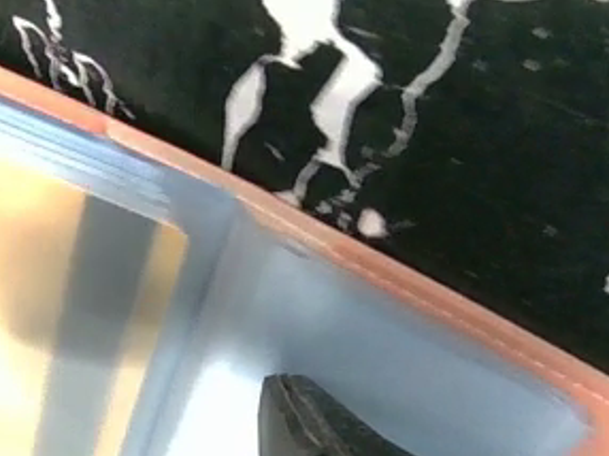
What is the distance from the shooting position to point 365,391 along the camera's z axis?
14.2 centimetres

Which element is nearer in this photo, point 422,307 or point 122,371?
point 422,307

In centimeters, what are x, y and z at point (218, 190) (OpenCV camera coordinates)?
(-1.4, -0.6, 13.7)

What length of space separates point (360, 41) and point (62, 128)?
0.171ft

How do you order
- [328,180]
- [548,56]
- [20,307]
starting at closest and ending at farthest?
[548,56] < [328,180] < [20,307]

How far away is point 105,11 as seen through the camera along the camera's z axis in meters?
0.134

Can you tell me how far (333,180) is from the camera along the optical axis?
132 mm

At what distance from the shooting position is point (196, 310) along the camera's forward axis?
0.487 ft

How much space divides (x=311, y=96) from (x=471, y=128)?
0.023 metres

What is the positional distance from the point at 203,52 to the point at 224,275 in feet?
0.124

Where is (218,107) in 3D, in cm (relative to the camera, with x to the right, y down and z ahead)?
(-1.4, -1.9, 13.4)

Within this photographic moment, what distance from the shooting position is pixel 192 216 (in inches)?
5.38

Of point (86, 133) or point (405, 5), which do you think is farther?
point (86, 133)

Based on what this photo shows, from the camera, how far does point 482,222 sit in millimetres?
125

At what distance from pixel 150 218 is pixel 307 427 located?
0.045 m

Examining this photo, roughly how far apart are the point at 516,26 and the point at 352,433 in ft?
0.180

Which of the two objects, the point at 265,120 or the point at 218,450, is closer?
the point at 265,120

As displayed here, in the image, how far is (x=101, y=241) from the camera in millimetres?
141

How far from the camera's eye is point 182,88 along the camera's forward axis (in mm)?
135

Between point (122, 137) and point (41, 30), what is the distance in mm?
23

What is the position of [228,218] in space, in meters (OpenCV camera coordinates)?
(-0.013, -0.002, 0.139)

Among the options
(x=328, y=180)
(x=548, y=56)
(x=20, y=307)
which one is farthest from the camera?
(x=20, y=307)

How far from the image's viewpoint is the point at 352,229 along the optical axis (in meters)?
0.134
